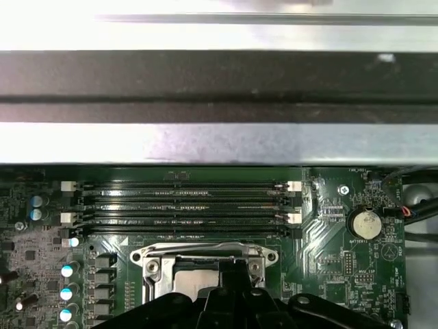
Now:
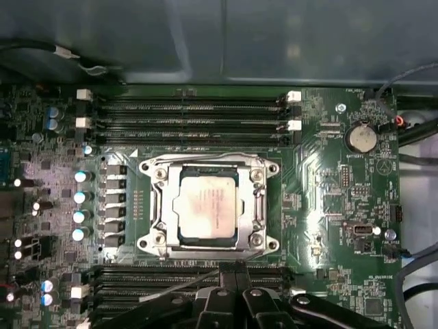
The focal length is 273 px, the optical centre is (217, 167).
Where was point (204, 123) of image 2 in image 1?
[199, 209]
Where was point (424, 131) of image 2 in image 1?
[431, 209]
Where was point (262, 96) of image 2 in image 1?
[260, 180]
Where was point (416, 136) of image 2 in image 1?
[423, 215]
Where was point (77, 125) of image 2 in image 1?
[62, 220]
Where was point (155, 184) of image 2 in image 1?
[147, 277]
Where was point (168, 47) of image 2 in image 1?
hidden
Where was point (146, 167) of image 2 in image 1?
[138, 257]
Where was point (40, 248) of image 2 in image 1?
out of view
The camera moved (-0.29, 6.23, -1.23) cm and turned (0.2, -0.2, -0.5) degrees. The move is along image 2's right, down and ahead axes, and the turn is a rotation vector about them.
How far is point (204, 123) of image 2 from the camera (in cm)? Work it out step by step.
Match in image 1: (199, 209)
Lens distortion: small
Without the rotation = (199, 209) rotated by (-0.2, 0.2, 0.5) degrees = (200, 210)
Shift in y = 210 - 123 = 87 px
Pixels from centre = 210 - 167 = 43 px
Depth = (focal length * move down - pixels from centre * move ahead) / shift = (273 * 6.23 - 43 * (-1.23)) / 87 = (1700.79 - (-52.89)) / 87 = 1753.68 / 87 = 20.2 cm
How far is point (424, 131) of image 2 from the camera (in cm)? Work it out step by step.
Match in image 1: (431, 209)
Lens distortion: small
Without the rotation = (431, 209) rotated by (-0.2, 0.2, 0.5) degrees = (432, 212)
Shift in y = 212 - 131 = 81 px
Pixels from centre = 212 - 167 = 45 px
Depth = (focal length * move down - pixels from centre * move ahead) / shift = (273 * 6.23 - 45 * (-1.23)) / 81 = (1700.79 - (-55.35)) / 81 = 1756.14 / 81 = 21.7 cm
